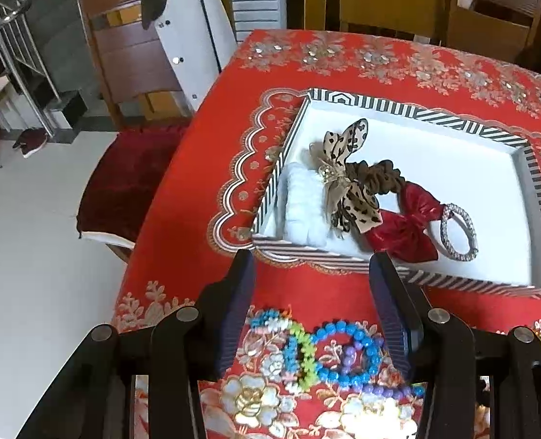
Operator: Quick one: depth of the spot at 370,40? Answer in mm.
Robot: approx. 508 millimetres
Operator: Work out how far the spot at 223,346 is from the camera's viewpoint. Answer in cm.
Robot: approx. 7.9 centimetres
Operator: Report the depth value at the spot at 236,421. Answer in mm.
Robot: approx. 215 millimetres
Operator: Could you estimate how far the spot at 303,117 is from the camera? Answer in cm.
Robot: approx. 36.2 centimetres
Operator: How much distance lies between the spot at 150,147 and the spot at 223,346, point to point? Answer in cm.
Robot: approx. 88.5 centimetres
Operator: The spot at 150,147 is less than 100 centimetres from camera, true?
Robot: yes
